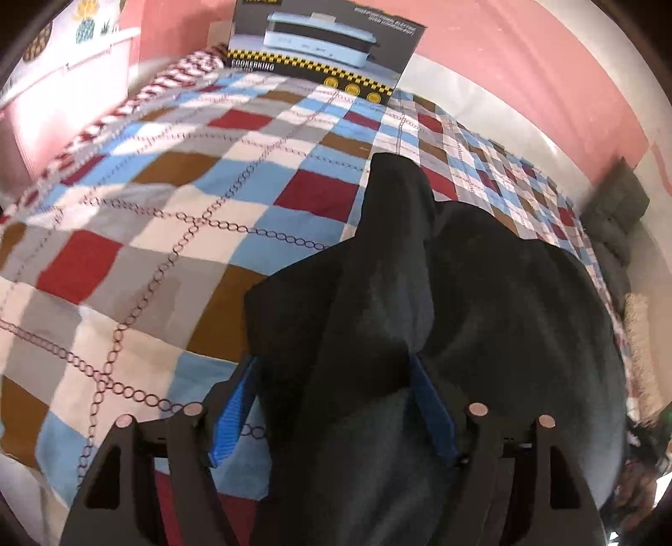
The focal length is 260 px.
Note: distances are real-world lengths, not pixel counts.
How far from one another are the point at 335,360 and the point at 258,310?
68mm

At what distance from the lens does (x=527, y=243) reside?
0.18 m

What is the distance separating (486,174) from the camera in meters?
0.49

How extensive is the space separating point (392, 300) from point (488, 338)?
2.72 inches

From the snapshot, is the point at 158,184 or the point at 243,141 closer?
the point at 158,184

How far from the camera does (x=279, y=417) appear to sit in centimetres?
11.9

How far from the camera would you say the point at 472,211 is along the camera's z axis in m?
0.19

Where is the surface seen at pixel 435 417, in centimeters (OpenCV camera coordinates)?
(3.5, 4.4, 7.7)

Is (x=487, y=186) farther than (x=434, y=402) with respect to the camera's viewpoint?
Yes

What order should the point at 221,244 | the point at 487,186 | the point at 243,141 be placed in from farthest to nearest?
the point at 487,186, the point at 243,141, the point at 221,244

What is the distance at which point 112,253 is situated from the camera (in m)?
0.14

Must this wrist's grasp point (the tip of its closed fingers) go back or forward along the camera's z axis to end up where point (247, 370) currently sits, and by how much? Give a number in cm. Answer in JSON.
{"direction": "back", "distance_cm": 3.3}

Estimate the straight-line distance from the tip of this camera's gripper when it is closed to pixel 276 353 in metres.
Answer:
0.03

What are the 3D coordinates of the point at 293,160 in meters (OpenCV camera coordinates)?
(-0.046, -0.149, 0.271)

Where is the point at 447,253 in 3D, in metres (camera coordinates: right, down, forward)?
(0.077, -0.025, 0.162)

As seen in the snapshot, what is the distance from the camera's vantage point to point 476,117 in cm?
60.2

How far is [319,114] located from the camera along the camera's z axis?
0.38m

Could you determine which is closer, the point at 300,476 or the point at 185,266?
the point at 300,476

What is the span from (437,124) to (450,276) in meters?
0.58

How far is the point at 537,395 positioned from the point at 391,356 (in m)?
0.10

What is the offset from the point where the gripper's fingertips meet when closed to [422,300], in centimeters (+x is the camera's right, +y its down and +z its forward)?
(4.8, -2.9, 0.1)

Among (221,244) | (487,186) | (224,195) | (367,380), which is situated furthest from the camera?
(487,186)

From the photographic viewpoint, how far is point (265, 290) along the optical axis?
0.16m

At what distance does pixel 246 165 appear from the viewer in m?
0.24

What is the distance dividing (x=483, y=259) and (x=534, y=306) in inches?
2.06

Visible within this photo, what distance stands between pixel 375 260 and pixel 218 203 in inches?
6.17

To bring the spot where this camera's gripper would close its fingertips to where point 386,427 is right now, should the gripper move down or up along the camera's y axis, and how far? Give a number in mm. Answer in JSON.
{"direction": "down", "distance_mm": 21}
